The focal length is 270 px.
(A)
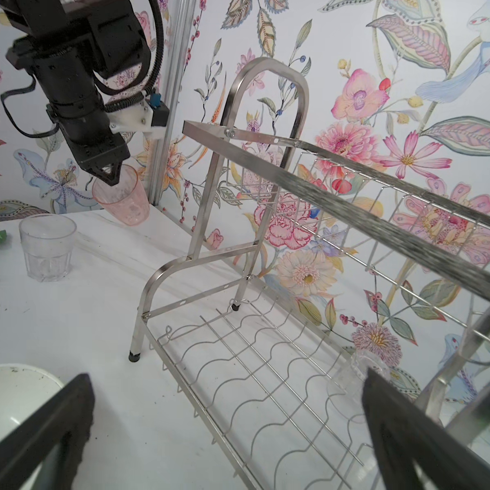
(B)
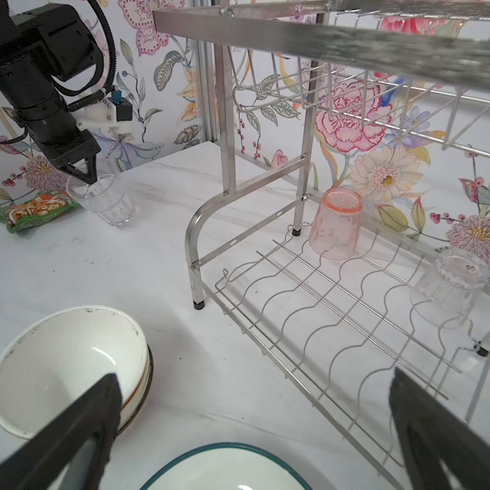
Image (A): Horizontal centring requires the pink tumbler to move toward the right.
